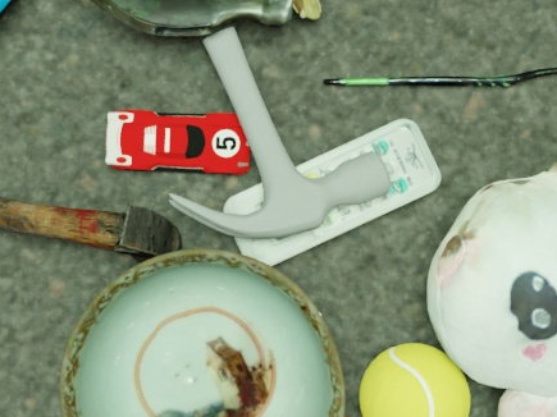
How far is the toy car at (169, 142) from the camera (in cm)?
73.9
